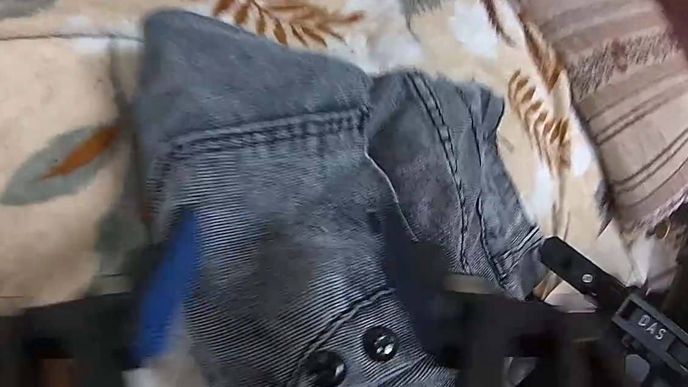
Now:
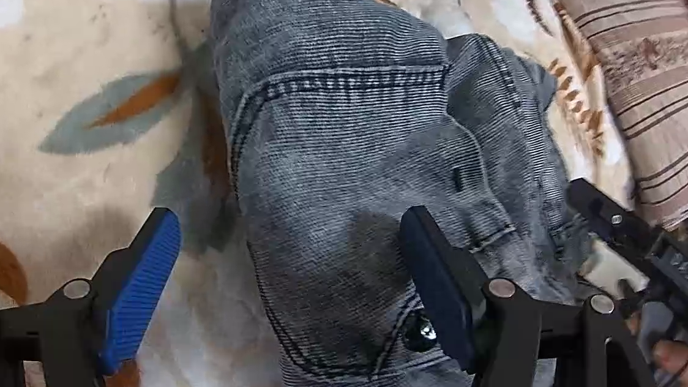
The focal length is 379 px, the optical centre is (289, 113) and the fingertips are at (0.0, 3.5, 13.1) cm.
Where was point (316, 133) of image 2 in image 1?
[223, 189]
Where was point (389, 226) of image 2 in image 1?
[295, 273]
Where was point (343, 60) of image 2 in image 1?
[250, 117]
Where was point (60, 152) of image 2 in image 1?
[15, 203]
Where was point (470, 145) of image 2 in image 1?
[385, 189]
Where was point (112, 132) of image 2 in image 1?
[59, 184]
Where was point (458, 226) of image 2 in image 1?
[374, 267]
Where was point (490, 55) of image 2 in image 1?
[417, 91]
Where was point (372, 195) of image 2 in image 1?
[284, 242]
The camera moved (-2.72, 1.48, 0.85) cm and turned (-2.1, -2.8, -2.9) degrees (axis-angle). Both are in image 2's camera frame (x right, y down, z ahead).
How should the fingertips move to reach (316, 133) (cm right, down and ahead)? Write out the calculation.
Match in image 1: (223, 189)
Lens distortion: small
Without the rotation = (223, 189) rotated by (2.1, 2.8, 2.9) degrees = (239, 171)
Parallax in x = 239 − 316 = -77 px
Pixels from centre = 239 − 289 = -50 px
Depth = (focal length × move right − pixels from centre × move ahead) / parallax = (379 × (-2.72) − (-50) × 0.85) / (-77) = (-1030.88 − (-42.5)) / (-77) = -988.38 / (-77) = 12.8 cm
Right of the camera = (x − centre x) × depth / focal length = (316 − 289) × 12.8 / 379 = 0.9 cm
Down from the camera = (y − centre y) × depth / focal length = (133 − 113) × 12.8 / 379 = 0.7 cm
From the fingertips = (right, down, depth) − fingertips = (0.9, 0.7, 12.8) − (0.0, 3.5, 13.1) = (0.9, -2.8, -0.3) cm
If I closed now, would that point be between the fingertips? no
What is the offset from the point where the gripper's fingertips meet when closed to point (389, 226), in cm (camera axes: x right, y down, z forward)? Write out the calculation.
Match in image 1: (295, 273)
Lens distortion: small
Without the rotation = (295, 273) rotated by (2.1, 2.8, 2.9) degrees = (306, 258)
Parallax in x = 306 − 389 = -83 px
Pixels from centre = 306 − 289 = 17 px
Depth = (focal length × move right − pixels from centre × move ahead) / parallax = (379 × (-2.72) − 17 × 0.85) / (-83) = (-1030.88 − 14.45) / (-83) = -1045.33 / (-83) = 12.6 cm
Right of the camera ≈ 3.5 cm
Down from the camera ≈ 4.0 cm
From the fingertips = (right, down, depth) − fingertips = (3.5, 4.0, 12.6) − (0.0, 3.5, 13.1) = (3.5, 0.5, -0.5) cm
If I closed now, would that point be between the fingertips? maybe
